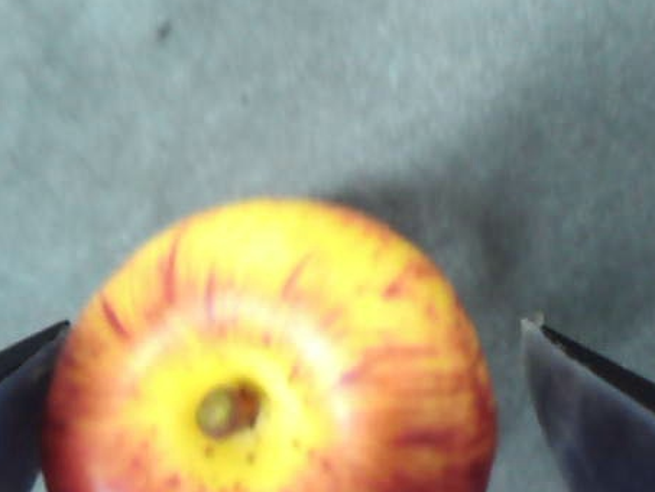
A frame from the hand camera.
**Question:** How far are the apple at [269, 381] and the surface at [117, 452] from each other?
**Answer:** My estimate is 0.9 inches.

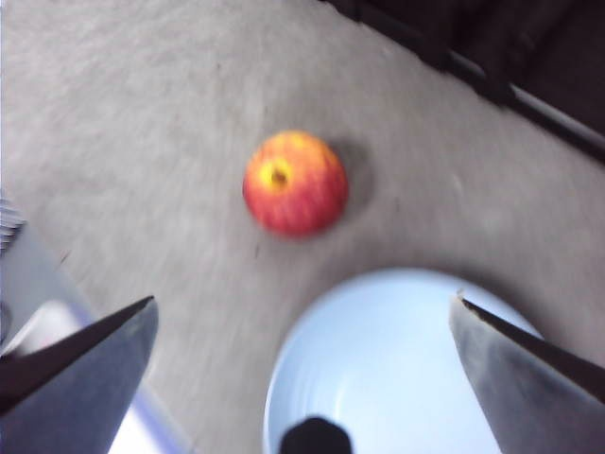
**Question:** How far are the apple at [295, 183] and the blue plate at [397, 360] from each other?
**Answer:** My estimate is 5.7 inches.

